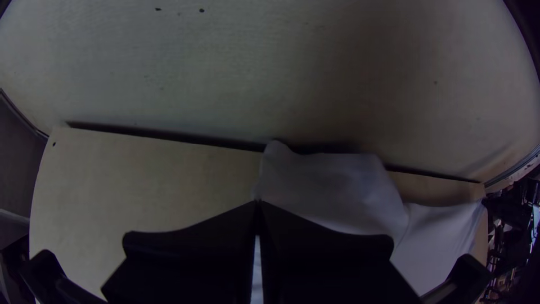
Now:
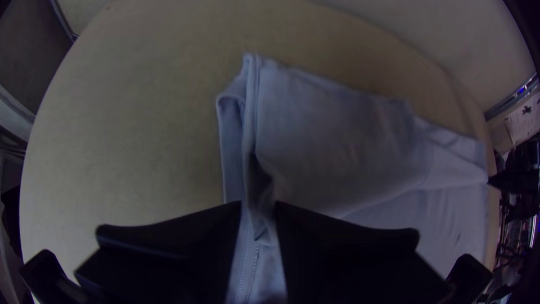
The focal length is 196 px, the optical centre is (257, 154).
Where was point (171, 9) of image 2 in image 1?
[126, 182]
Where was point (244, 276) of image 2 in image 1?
out of view
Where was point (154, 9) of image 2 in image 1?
[106, 171]
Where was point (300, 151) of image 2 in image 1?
out of view
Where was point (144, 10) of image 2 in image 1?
[95, 165]
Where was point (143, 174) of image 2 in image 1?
out of view
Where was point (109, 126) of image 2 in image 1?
out of view
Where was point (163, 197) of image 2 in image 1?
out of view
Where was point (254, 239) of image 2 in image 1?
out of view
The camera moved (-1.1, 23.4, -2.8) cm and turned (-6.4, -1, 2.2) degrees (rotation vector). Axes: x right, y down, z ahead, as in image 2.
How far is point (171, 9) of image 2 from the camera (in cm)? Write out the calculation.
Match in image 1: (126, 182)
Lens distortion: too large to triangulate
Estimated depth ≈ 21.1 cm
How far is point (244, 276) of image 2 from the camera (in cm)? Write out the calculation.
Match in image 1: out of view, so can't triangulate
Estimated depth ≈ 12.0 cm
